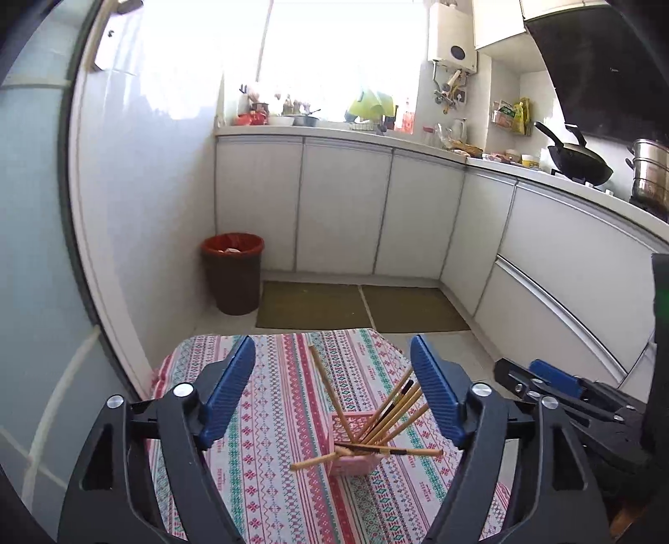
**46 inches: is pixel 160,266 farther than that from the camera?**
nope

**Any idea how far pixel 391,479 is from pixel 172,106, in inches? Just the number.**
40

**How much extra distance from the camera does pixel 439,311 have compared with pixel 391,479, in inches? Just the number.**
37

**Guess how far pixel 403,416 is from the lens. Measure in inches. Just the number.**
17

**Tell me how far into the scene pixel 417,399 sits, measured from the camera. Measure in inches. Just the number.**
11

